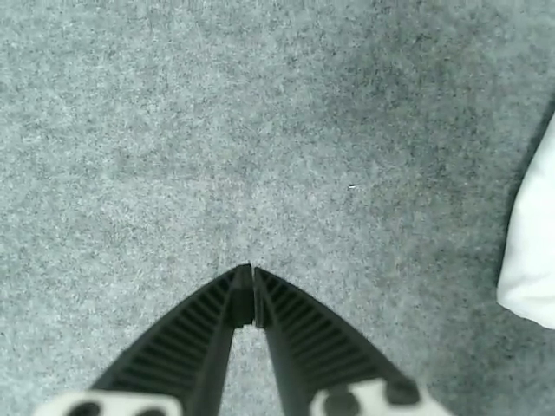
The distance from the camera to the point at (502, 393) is twenty-five centimetres.
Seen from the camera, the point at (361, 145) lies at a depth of twenty-three centimetres.
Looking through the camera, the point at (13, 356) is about twenty-six centimetres away.
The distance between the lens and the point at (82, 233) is twenty-four centimetres.
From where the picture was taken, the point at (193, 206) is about twenty-four centimetres away.
